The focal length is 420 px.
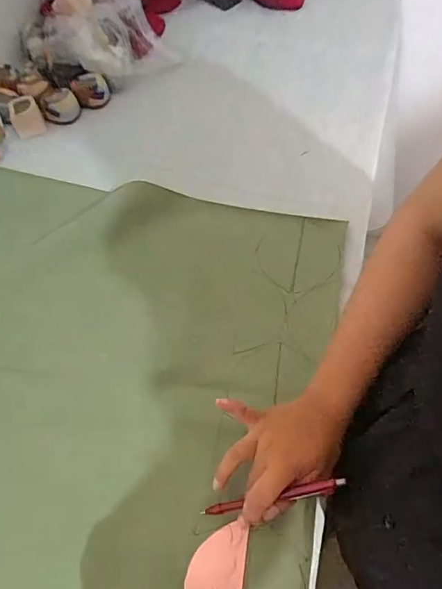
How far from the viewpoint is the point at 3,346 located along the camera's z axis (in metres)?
0.518

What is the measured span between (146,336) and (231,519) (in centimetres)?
22.3

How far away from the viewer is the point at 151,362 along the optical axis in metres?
0.495

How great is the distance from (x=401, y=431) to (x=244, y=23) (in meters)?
0.853

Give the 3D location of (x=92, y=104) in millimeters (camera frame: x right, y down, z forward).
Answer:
(-227, -334, 757)

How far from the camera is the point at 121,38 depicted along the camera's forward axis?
31.05 inches

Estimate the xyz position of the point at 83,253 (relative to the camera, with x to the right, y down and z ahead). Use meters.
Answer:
(-0.181, -0.054, 0.560)

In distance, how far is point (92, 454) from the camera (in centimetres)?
44.6

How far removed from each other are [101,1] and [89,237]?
47.5 centimetres

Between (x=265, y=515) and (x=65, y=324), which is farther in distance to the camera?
(x=65, y=324)

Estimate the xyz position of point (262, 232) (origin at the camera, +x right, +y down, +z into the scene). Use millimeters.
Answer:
(55, -83, 572)

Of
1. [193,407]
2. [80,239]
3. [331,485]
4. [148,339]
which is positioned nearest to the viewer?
[331,485]

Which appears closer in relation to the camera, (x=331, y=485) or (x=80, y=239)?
(x=331, y=485)

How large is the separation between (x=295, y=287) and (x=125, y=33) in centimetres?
60.0

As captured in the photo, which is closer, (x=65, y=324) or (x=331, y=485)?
(x=331, y=485)

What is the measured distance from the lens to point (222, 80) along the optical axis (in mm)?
858

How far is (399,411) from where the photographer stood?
0.343 m

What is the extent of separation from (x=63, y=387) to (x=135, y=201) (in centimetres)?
27.0

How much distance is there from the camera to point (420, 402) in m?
0.320

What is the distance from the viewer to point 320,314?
51.6 centimetres

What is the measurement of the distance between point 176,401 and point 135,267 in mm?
186

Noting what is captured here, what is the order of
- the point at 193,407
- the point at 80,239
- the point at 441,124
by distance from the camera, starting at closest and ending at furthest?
the point at 193,407
the point at 80,239
the point at 441,124

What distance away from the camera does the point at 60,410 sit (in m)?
0.469
